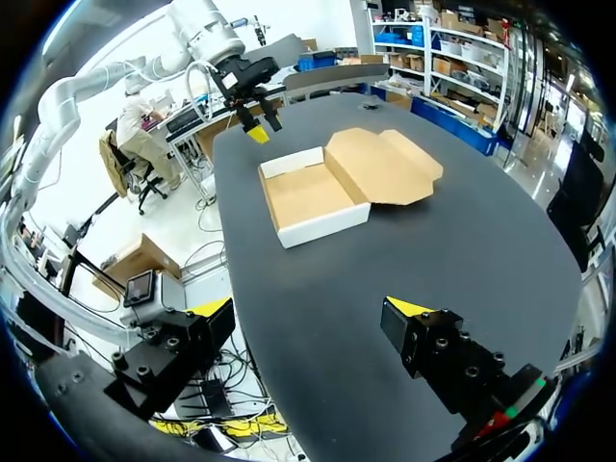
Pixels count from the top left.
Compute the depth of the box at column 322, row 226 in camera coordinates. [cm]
29.5 cm

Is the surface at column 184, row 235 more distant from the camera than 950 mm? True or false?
true

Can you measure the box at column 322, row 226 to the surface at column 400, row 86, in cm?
317.6 cm

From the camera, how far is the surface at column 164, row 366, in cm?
4.1 cm

